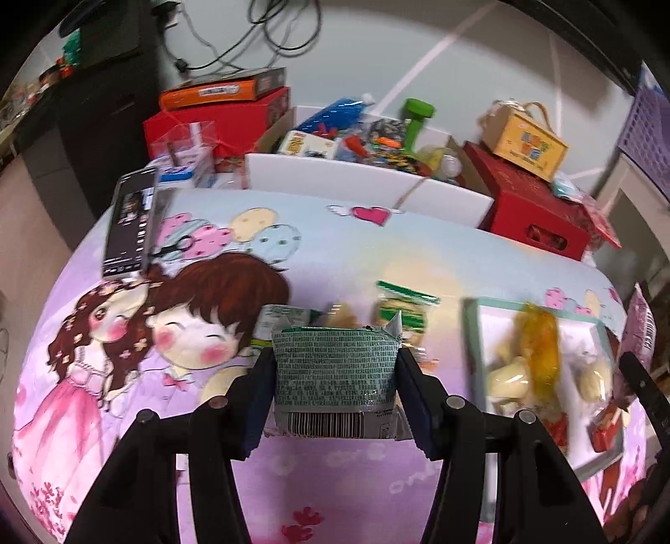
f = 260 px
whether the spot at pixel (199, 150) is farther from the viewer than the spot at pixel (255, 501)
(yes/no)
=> Yes
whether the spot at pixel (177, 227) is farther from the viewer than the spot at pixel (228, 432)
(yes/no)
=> Yes
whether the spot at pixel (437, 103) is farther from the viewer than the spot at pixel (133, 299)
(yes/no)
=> Yes
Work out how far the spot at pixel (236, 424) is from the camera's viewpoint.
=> I'd estimate 2.6 inches.
